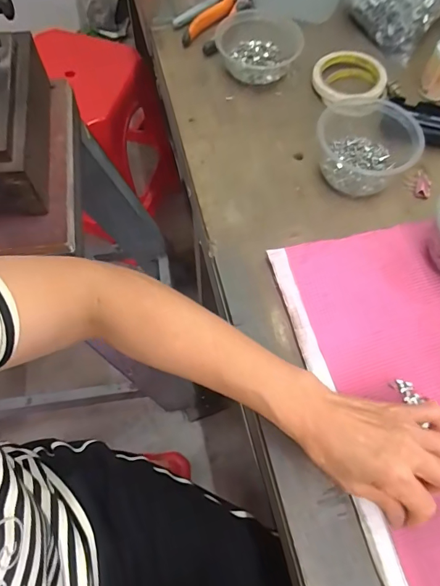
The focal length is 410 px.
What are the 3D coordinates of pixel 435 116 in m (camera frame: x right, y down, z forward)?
(0.277, -0.224, 0.543)

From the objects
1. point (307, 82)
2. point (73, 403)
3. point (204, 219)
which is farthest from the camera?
point (73, 403)

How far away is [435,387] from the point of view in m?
0.39

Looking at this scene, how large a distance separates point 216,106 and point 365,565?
550 millimetres

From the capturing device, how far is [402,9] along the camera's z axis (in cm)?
58.6

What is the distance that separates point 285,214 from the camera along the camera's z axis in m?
0.49

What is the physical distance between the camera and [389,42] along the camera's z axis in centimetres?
60.8

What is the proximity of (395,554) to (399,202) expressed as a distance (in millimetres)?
372

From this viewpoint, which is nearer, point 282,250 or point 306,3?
point 282,250

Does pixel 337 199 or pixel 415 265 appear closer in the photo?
pixel 415 265

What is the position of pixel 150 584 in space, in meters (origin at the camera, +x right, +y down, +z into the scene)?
(-0.083, 0.350, 0.462)

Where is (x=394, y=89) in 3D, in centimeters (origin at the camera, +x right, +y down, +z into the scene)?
(23.8, -27.4, 57.9)

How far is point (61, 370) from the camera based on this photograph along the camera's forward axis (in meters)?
1.11

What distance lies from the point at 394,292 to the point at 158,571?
432 mm

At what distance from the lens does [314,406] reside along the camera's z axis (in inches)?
12.17

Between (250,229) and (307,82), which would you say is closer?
(250,229)

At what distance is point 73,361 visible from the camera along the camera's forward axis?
3.651 ft

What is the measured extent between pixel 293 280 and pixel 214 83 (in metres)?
0.32

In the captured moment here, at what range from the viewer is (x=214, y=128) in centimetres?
55.1

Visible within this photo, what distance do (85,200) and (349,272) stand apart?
1.865 feet

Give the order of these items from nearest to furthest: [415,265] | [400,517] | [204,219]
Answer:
[400,517]
[415,265]
[204,219]

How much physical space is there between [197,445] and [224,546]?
1.599ft

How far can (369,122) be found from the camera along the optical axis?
0.55 metres
